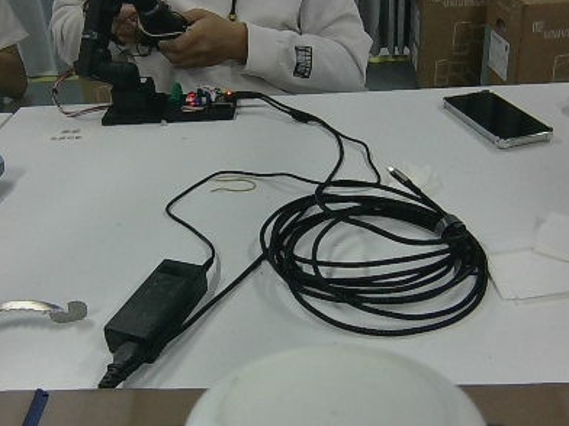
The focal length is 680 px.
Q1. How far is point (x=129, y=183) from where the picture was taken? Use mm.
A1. approximately 841 mm

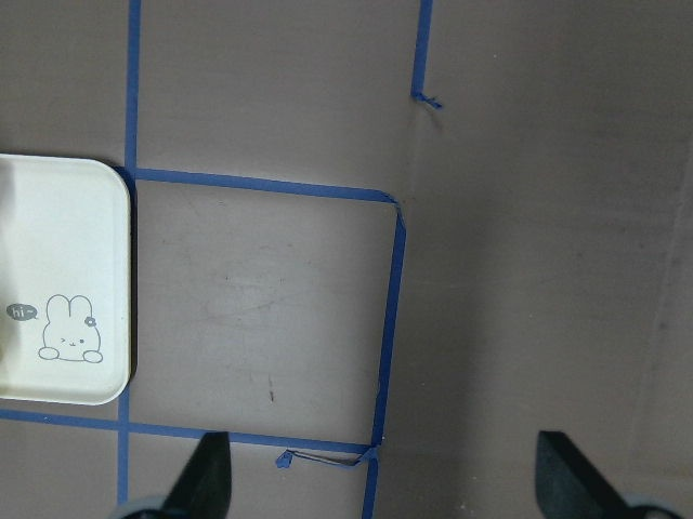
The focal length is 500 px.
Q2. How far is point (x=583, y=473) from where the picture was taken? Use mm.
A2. approximately 121 mm

